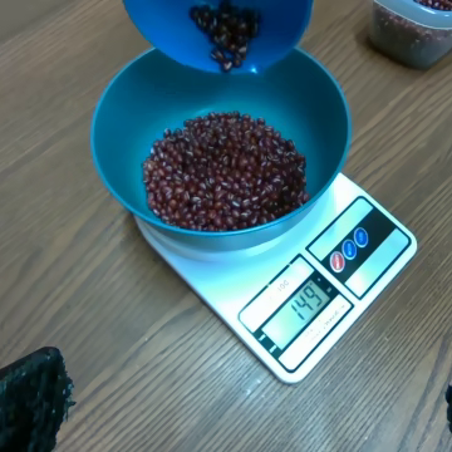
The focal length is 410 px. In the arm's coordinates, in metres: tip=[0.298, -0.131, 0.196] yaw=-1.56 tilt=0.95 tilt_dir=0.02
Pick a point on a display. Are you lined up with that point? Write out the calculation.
Display: pixel (298, 312)
Going straight down, the gripper lands at: (267, 420)
Error right in the image ≈ 0.022 m
Error up in the image ≈ 0.070 m
Image right, in the arm's axes = (cos(yaw), sin(yaw)) = (cos(-1.56), sin(-1.56)) = (0.011, -1.000)
Image up, in the arm's axes = (-sin(yaw), cos(yaw)) = (1.000, 0.011)
Move = error right × image right + error up × image up = 0.022 × (0.011, -1.000) + 0.070 × (1.000, 0.011) = (0.070, -0.021) m
Goal = tip + move = (0.298, -0.131) + (0.070, -0.021) = (0.368, -0.152) m
Length of the move = √(0.070² + (-0.021)²) = 0.073 m
Lined up (within 0.02 m)? 0.073 ≥ 0.02, so no
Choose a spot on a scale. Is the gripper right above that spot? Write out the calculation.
Scale: pixel (289, 289)
Going straight down, the gripper lands at: (267, 420)
Error right in the image ≈ 0.015 m
Error up in the image ≈ 0.086 m
Image right, in the arm's axes = (cos(yaw), sin(yaw)) = (cos(-1.56), sin(-1.56)) = (0.011, -1.000)
Image up, in the arm's axes = (-sin(yaw), cos(yaw)) = (1.000, 0.011)
Move = error right × image right + error up × image up = 0.015 × (0.011, -1.000) + 0.086 × (1.000, 0.011) = (0.086, -0.014) m
Goal = tip + move = (0.298, -0.131) + (0.086, -0.014) = (0.384, -0.145) m
Length of the move = √(0.086² + (-0.014)²) = 0.087 m
Lined up (within 0.02 m)? 0.087 ≥ 0.02, so no
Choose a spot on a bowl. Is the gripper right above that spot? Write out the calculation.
Bowl: pixel (161, 93)
Going straight down, the gripper lands at: (267, 420)
Error right in the image ≈ -0.084 m
Error up in the image ≈ 0.222 m
Image right, in the arm's axes = (cos(yaw), sin(yaw)) = (cos(-1.56), sin(-1.56)) = (0.011, -1.000)
Image up, in the arm's axes = (-sin(yaw), cos(yaw)) = (1.000, 0.011)
Move = error right × image right + error up × image up = -0.084 × (0.011, -1.000) + 0.222 × (1.000, 0.011) = (0.221, 0.086) m
Goal = tip + move = (0.298, -0.131) + (0.221, 0.086) = (0.519, -0.045) m
Length of the move = √(0.221² + 0.086²) = 0.237 m
Lined up (within 0.02 m)? 0.237 ≥ 0.02, so no
